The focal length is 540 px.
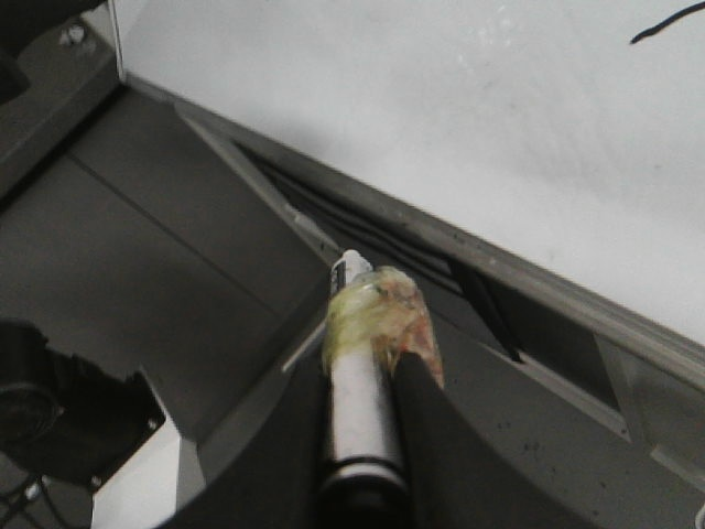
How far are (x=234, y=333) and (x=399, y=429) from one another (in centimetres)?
130.6

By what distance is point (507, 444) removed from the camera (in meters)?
1.089

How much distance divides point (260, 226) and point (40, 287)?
1.459ft

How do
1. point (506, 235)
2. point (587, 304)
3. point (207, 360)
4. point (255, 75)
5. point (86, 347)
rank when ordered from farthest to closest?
1. point (207, 360)
2. point (86, 347)
3. point (255, 75)
4. point (506, 235)
5. point (587, 304)

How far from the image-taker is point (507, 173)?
0.290 m

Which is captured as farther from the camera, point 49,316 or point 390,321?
point 49,316

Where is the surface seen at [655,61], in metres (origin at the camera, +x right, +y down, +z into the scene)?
(0.119, -0.077, 0.217)

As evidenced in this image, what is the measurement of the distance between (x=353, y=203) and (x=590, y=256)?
0.192 m

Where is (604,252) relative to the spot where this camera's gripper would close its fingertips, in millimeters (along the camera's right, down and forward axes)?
(116, -32, 139)

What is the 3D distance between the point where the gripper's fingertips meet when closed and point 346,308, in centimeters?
2.0

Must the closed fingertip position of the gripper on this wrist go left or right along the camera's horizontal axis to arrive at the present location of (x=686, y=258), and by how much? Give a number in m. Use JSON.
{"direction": "right", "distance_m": 0.137}

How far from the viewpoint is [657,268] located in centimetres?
23.8

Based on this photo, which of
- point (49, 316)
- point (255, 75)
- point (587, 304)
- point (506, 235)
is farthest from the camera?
point (49, 316)

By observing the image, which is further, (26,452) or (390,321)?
(26,452)

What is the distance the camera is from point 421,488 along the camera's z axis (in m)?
0.069

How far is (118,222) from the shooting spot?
104.3 centimetres

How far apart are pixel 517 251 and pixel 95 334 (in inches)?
41.87

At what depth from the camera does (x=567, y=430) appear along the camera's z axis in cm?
104.7

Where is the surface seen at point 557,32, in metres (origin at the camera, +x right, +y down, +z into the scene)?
(0.091, -0.100, 0.248)

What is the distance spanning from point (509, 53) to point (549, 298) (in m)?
0.126

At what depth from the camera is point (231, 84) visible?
0.519 m

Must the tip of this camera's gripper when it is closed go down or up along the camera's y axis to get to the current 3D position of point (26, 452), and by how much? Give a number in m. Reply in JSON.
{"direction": "down", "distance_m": 0.125}

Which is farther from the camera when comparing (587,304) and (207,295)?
(207,295)

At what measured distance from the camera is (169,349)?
1.259m

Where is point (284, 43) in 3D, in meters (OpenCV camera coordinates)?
(-0.057, -0.167, 0.431)

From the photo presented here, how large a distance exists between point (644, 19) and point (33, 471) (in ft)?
1.711

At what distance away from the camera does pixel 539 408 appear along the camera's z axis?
1.096 metres
